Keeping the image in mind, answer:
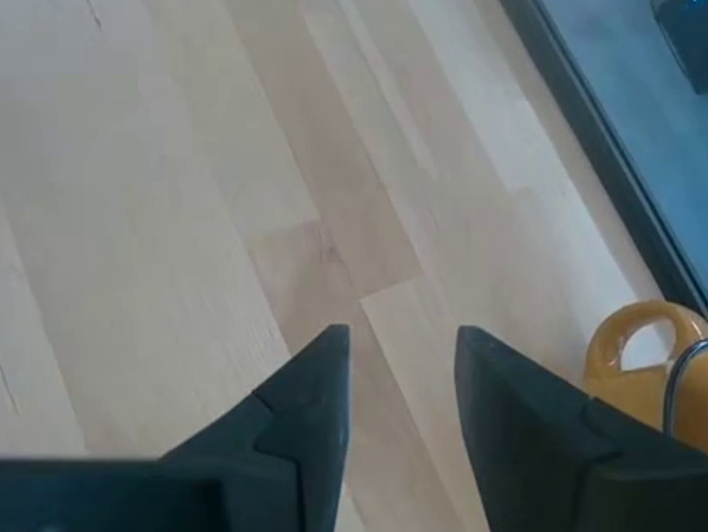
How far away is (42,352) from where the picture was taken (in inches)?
8.39

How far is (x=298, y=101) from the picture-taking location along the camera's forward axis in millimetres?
316

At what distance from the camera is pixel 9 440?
198mm

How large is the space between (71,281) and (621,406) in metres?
0.257

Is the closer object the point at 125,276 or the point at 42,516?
the point at 42,516

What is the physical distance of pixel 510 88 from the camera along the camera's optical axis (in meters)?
0.410

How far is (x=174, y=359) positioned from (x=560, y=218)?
0.905 feet

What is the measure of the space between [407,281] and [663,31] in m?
3.038

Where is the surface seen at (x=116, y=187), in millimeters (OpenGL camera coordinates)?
(-109, 36, -250)

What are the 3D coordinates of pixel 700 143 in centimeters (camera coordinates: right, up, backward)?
(153.2, 54.0, -240.1)

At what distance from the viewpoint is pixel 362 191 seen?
313 millimetres

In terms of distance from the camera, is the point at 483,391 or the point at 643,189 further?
the point at 643,189

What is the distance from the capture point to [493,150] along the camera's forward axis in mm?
376

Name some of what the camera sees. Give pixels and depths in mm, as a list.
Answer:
- mug (707,394): 249 mm

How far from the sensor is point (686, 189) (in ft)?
7.239

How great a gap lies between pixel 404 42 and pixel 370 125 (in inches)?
3.26

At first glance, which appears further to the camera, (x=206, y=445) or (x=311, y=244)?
(x=311, y=244)

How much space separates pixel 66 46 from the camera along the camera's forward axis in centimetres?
26.4
